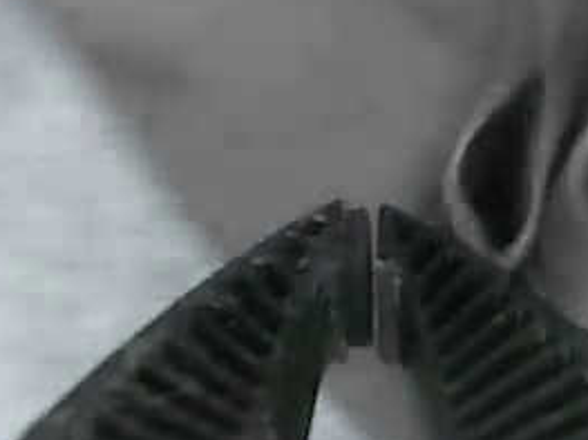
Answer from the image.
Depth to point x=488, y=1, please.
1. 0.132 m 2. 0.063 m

1

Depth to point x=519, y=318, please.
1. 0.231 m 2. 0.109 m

2

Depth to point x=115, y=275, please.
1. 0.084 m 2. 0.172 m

2

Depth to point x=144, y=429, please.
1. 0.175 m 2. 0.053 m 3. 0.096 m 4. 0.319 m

3

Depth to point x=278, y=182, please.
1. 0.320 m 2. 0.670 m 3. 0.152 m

3

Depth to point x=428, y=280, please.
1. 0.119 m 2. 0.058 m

1

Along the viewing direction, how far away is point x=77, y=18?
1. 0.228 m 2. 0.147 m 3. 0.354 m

2

